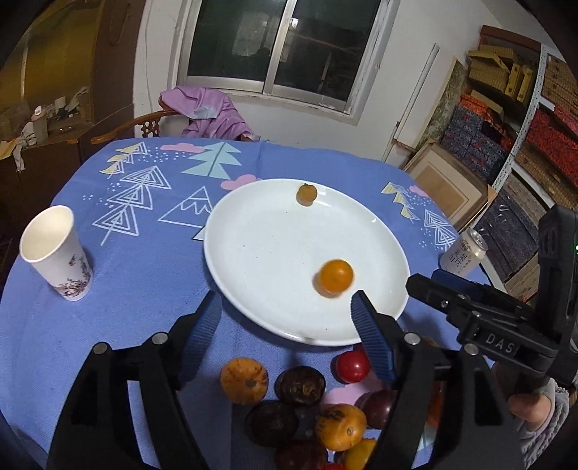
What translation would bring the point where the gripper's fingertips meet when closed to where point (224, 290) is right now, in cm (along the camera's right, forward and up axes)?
(-5.2, 5.1, -1.0)

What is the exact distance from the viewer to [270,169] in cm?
40.7

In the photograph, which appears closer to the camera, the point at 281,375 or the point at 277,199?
the point at 281,375

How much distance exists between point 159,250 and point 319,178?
1.062 feet

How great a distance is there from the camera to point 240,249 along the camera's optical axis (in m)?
0.255

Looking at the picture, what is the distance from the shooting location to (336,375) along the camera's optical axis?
18.2 cm

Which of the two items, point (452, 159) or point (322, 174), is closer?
point (322, 174)

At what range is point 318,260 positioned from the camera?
276mm

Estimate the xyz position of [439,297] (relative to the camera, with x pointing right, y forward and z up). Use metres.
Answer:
(0.106, 0.123, -0.041)

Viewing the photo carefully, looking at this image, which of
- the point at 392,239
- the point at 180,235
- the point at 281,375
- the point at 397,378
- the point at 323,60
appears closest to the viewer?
the point at 397,378

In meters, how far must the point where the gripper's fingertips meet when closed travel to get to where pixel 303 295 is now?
0.107

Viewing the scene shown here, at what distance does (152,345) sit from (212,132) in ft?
3.171

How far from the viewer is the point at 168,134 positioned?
3.493 feet

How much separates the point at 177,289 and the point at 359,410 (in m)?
0.206

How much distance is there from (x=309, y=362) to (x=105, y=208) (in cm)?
34.2

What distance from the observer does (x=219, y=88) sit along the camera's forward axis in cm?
108.0

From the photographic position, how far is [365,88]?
110.4 centimetres

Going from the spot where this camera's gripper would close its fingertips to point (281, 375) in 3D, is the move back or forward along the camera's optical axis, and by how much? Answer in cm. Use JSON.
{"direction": "forward", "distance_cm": 3.2}

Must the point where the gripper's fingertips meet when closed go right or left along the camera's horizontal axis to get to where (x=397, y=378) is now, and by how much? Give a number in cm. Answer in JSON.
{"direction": "right", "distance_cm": 4.0}

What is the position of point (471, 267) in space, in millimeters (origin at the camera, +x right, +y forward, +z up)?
(325, 286, -51)

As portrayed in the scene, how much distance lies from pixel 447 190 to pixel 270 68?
126.4cm

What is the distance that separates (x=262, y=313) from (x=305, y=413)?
103 millimetres

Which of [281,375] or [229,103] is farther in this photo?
[229,103]

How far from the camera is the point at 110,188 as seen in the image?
0.282 metres

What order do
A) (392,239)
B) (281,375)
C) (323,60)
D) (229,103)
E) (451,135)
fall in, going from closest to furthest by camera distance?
(281,375) < (392,239) < (229,103) < (323,60) < (451,135)

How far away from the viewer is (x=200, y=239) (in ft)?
0.854

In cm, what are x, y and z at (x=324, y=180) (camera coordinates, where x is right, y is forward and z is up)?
(7.8, 43.1, 11.5)
